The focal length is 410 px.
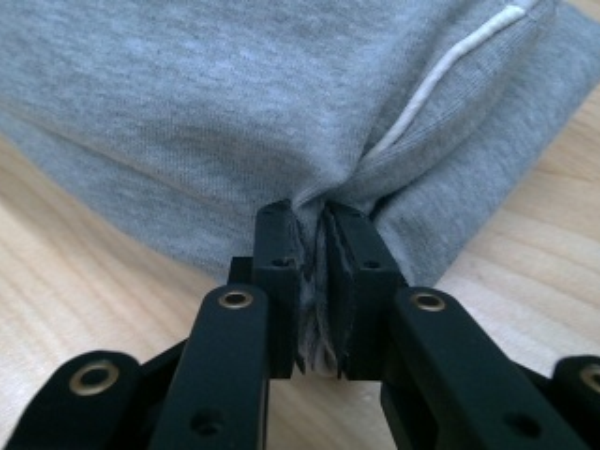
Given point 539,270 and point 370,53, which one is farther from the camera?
point 539,270

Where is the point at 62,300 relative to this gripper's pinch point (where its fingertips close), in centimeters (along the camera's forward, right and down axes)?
(0.2, -7.1, 1.6)

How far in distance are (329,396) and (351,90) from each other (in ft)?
0.254

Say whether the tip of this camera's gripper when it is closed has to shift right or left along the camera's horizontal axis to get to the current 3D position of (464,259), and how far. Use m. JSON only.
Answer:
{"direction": "right", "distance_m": 0.046}

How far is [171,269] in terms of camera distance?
0.354 feet

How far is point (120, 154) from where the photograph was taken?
9.9 centimetres

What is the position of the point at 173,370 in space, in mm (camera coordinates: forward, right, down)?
(66, -21, 24)

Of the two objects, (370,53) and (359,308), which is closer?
(359,308)

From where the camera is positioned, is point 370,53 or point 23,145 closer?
point 370,53

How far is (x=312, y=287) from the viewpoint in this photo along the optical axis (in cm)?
9.3

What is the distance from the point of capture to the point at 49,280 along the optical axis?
0.117m

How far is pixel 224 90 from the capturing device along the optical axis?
96 millimetres

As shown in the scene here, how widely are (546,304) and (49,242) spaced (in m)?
0.150

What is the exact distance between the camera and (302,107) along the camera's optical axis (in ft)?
0.315

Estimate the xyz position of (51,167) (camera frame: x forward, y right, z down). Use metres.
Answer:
(0.118, -0.075, -0.017)

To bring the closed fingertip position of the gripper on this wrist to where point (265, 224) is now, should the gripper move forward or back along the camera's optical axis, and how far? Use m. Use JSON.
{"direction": "back", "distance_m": 0.022}

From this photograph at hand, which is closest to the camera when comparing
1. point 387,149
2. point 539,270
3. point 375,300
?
point 375,300

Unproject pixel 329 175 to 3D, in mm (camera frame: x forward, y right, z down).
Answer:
(95, 7, -11)

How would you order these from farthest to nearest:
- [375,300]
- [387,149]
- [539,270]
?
[539,270] → [387,149] → [375,300]

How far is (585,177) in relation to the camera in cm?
14.3

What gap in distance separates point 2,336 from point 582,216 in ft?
0.587

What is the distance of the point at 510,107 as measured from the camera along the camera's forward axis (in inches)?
4.41

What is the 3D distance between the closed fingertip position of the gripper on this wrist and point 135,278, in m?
0.052

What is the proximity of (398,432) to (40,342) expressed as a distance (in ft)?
0.319

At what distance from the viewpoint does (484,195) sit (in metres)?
0.105

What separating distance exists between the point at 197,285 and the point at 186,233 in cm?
1.4

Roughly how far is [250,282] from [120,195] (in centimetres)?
4.7
